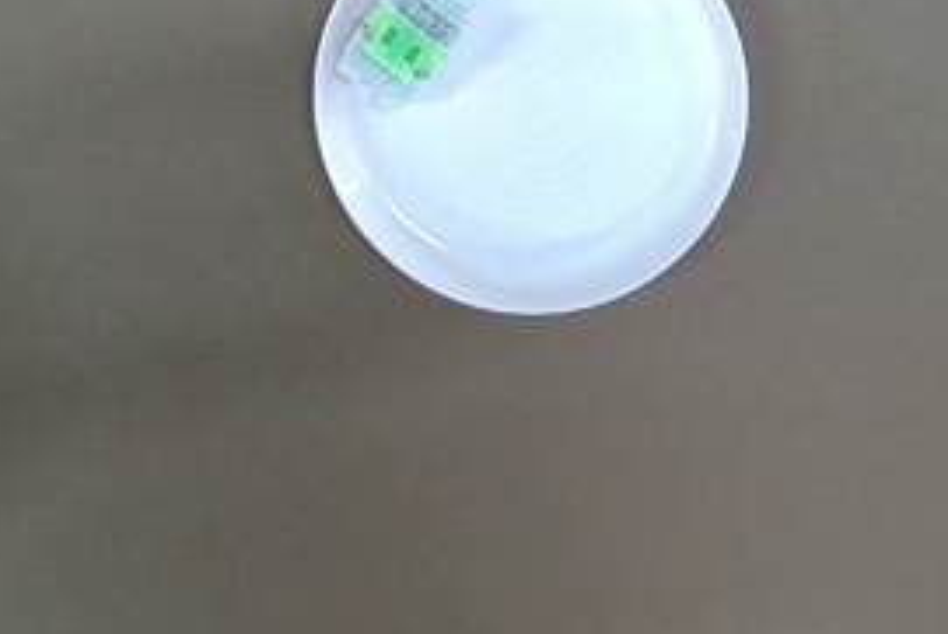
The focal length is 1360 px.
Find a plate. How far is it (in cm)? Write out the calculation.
Location: (557, 166)
Edge pixels: (316, 98), (746, 98)
Apparent size = 746 − 316 = 430 px
Physical size ≈ 18.3 cm
Distance = focal length × physical size ÷ apparent size = 1360 × 18.3 ÷ 430 = 57.9 cm
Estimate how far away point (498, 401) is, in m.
0.63
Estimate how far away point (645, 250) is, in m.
0.60
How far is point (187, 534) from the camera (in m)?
0.64
